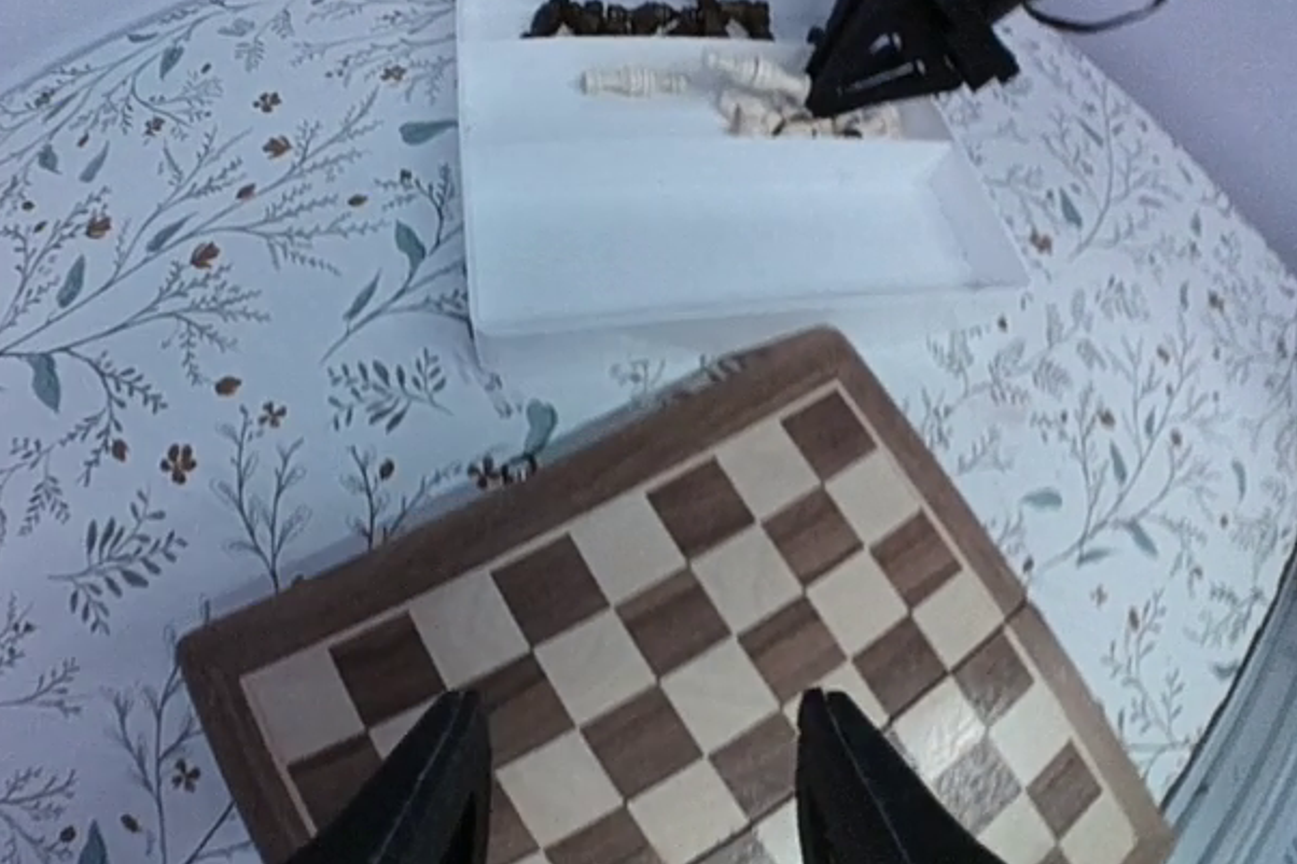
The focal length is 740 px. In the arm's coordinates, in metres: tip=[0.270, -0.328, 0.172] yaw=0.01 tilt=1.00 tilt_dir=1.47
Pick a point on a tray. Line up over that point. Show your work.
Tray: at (692, 214)
Where the gripper would land: (567, 740)
Gap right in the image ≈ 0.051 m
Gap up in the image ≈ 0.238 m
Image right, in the arm's axes = (cos(yaw), sin(yaw)) = (cos(0.01), sin(0.01)) = (1.000, 0.010)
Image up, in the arm's axes = (-sin(yaw), cos(yaw)) = (-0.010, 1.000)
Move = gap right × image right + gap up × image up = 0.051 × (1.000, 0.010) + 0.238 × (-0.010, 1.000) = (0.049, 0.239) m
Goal = tip + move = (0.270, -0.328) + (0.049, 0.239) = (0.319, -0.089) m
Length of the move = √(0.049² + 0.239²) = 0.244 m
Lined up already (within 0.02 m)? 0.244 ≥ 0.02, so no
